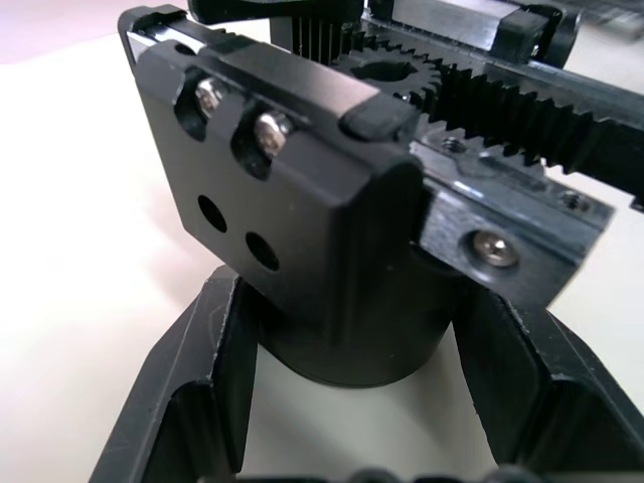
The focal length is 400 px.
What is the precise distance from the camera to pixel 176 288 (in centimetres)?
10.2

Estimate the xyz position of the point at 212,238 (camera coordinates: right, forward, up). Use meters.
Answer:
(-0.019, 0.068, 0.000)

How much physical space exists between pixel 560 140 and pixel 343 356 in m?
0.052

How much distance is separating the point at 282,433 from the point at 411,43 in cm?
8.0

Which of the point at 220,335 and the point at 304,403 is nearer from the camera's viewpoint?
the point at 220,335

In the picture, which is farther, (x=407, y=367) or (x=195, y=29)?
(x=407, y=367)

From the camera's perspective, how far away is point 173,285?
0.103m

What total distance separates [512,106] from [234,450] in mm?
72

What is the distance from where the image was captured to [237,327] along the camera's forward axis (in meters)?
0.067

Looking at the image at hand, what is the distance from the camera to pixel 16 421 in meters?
0.079

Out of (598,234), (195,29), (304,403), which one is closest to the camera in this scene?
(598,234)

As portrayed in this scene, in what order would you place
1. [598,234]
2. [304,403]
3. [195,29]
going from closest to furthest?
[598,234] → [195,29] → [304,403]

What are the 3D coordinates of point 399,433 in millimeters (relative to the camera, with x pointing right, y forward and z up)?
(17, 84, -41)

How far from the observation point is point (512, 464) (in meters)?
0.066

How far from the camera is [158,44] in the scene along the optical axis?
0.063 m

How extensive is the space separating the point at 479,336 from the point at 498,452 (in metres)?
0.020

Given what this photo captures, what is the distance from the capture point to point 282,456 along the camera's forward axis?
0.081 meters

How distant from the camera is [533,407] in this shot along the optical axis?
6.1 centimetres

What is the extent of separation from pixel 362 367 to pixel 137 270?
0.215 feet

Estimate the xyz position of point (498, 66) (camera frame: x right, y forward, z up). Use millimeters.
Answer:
(29, 64, 28)

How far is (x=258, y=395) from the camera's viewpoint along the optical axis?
0.089 metres

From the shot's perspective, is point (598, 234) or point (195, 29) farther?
point (195, 29)
